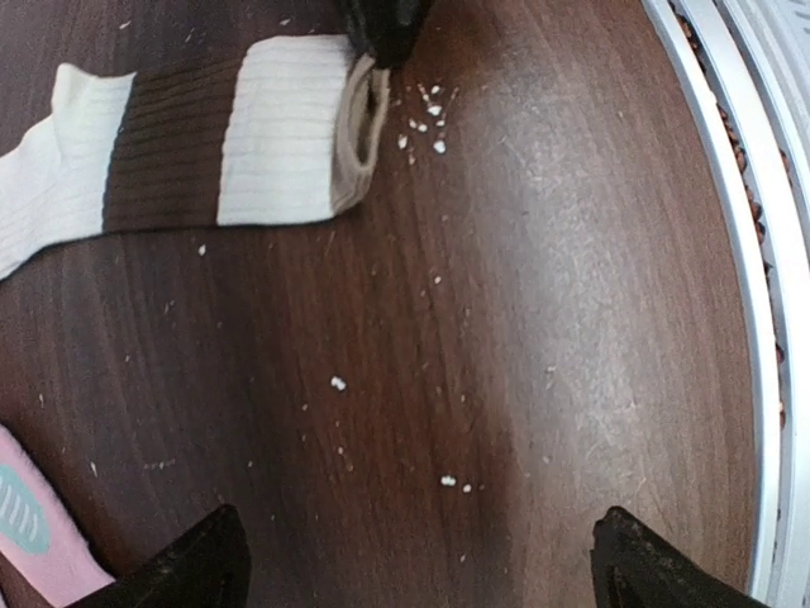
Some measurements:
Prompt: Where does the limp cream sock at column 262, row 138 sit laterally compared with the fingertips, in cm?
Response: left by 5.9

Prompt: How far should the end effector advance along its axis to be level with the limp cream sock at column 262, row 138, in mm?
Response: 93

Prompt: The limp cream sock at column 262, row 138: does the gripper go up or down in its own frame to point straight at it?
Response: up

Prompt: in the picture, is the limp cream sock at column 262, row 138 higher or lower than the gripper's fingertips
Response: higher

